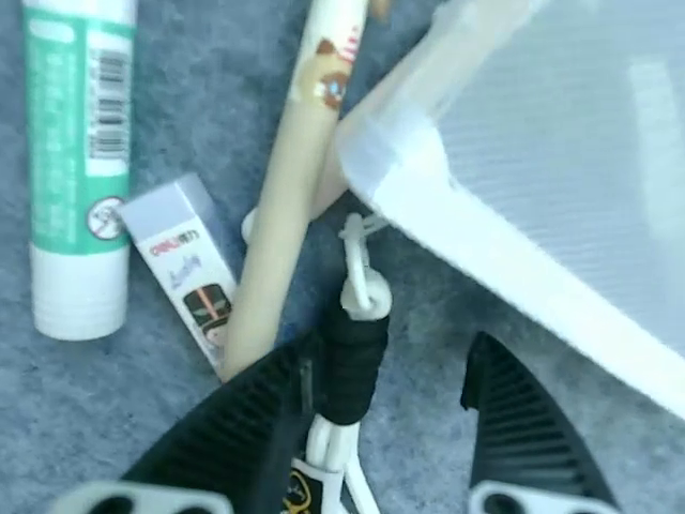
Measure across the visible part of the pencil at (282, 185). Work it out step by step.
True size: about 1.1 cm
Opposite edges: (264, 181), (313, 194)
Apparent size = sqrt((313 - 264)^2 + (194 - 181)^2) = 51 px
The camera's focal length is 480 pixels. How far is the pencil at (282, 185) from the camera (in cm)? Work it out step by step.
Distance = focal length * true size / apparent size = 480 * 1.1 / 51 = 10.4 cm
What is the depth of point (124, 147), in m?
0.105
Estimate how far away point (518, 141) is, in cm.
10.9
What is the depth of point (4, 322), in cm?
12.7
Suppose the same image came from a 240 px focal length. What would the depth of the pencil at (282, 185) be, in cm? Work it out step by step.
Distance = focal length * true size / apparent size = 240 * 1.1 / 51 = 5.2 cm
